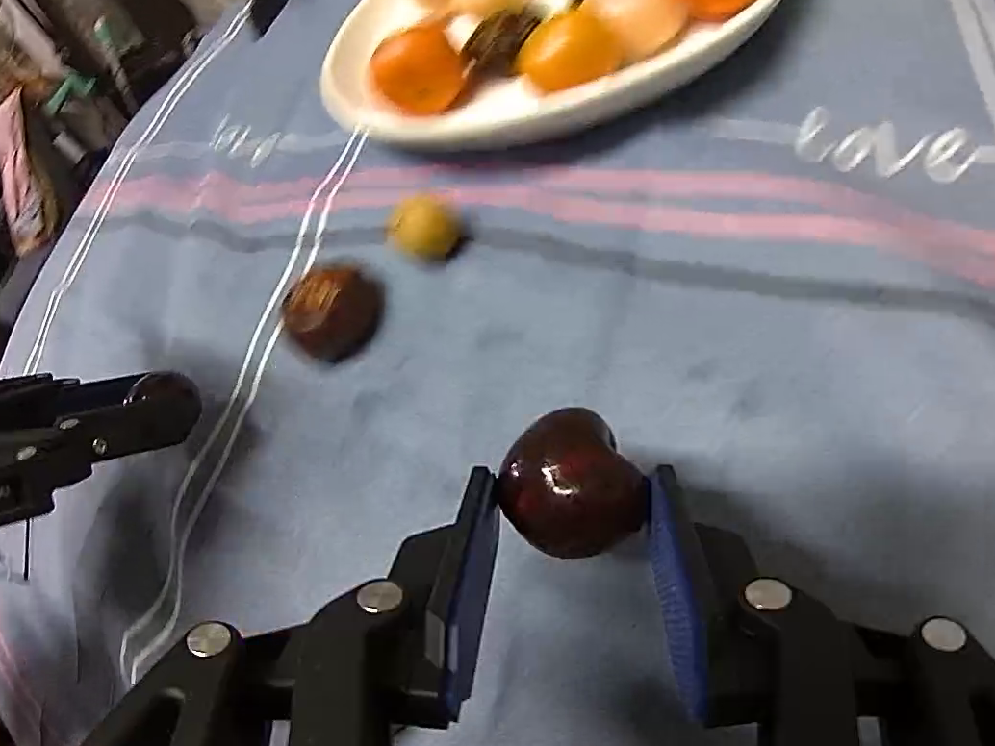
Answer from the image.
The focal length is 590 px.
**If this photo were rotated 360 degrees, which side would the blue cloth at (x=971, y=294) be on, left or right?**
right

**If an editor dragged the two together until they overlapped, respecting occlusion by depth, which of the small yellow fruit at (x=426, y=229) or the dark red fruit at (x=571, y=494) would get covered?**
the small yellow fruit

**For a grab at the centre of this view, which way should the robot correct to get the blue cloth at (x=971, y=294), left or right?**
right

